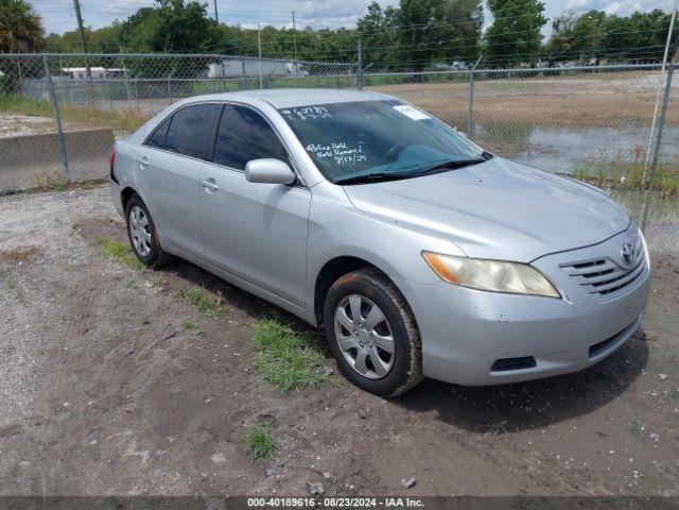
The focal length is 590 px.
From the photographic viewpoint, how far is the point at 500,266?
108 inches

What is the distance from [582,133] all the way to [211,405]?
461 inches

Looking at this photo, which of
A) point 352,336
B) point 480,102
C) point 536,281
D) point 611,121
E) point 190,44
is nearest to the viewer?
point 536,281

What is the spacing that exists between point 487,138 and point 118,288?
9752 millimetres

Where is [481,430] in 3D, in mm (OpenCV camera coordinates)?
(727, 902, 3031)

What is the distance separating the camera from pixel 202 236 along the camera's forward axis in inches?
172

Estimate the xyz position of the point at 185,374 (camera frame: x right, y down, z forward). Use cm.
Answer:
(-95, 74, 365)

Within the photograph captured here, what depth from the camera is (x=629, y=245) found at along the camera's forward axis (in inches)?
124

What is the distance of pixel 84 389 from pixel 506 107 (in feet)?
53.2

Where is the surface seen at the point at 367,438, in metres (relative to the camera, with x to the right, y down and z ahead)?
(0.14, 0.92, 2.98)

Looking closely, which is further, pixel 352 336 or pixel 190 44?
pixel 190 44

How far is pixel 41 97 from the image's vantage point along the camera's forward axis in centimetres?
2789

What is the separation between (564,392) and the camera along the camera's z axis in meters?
3.32

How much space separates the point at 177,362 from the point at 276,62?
8.24 m

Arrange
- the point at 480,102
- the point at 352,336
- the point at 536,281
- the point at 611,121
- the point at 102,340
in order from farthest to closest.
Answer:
the point at 480,102 → the point at 611,121 → the point at 102,340 → the point at 352,336 → the point at 536,281

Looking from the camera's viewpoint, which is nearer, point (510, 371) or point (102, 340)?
point (510, 371)

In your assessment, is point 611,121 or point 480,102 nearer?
point 611,121

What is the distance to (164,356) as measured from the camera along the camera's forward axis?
3889 mm

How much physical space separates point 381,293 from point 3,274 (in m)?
4.13

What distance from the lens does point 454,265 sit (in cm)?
277

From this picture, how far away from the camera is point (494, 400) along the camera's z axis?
3.26m

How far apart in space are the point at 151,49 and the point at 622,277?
50891mm

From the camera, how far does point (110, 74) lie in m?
41.6
